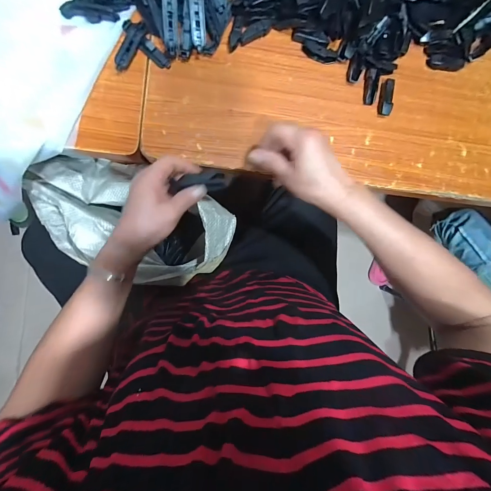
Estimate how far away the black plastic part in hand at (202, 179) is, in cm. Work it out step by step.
Edge pixels: (169, 184), (228, 181)
True size ~ 7.8 cm
Apparent size = sqrt((228 - 169)**2 + (184 - 181)**2) = 59 px
Focal length ~ 270 px
Depth = focal length * true size / apparent size = 270 * 7.8 / 59 = 35.7 cm
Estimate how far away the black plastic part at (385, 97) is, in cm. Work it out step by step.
Edge pixels: (389, 78), (383, 116)
True size ~ 5.9 cm
Apparent size = sqrt((389 - 383)**2 + (116 - 78)**2) = 38 px
Depth = focal length * true size / apparent size = 270 * 5.9 / 38 = 41.9 cm
